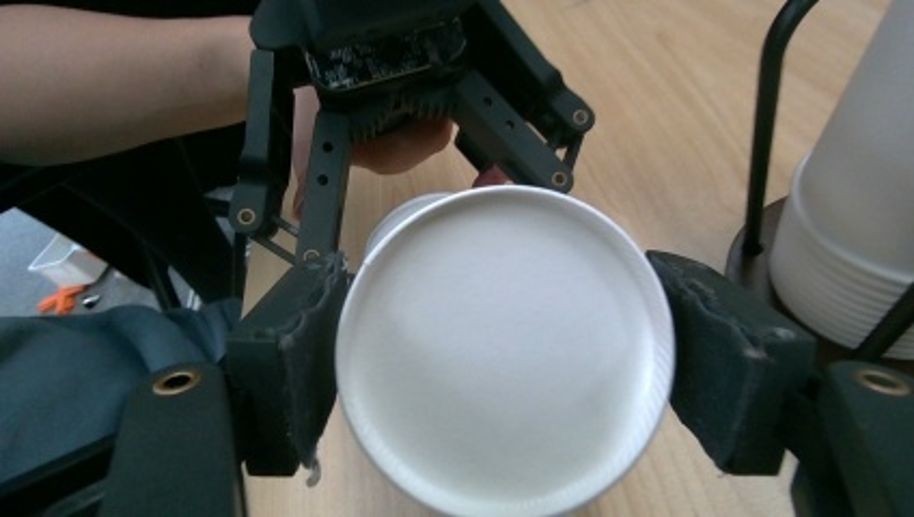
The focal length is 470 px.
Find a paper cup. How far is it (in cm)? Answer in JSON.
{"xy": [505, 337], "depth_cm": 7.8}
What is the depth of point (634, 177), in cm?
27.7
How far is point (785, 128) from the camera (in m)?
0.261
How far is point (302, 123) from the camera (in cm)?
18.0
